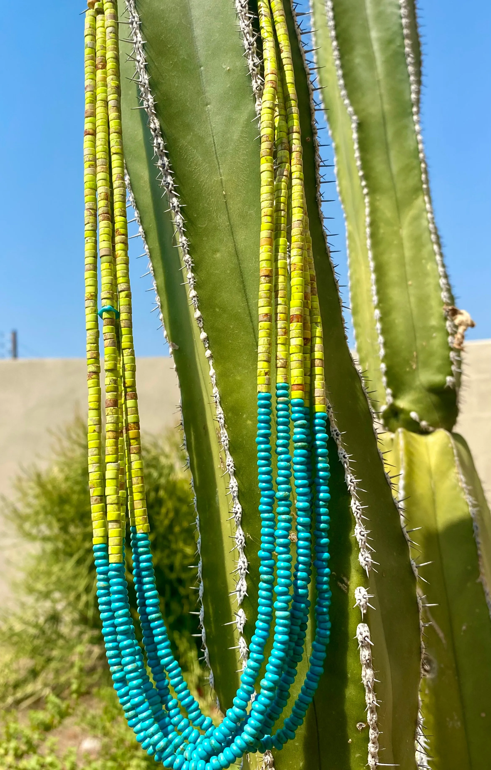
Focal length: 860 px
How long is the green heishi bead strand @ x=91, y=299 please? 8.3 in
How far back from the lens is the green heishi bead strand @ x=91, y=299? 13.4 in
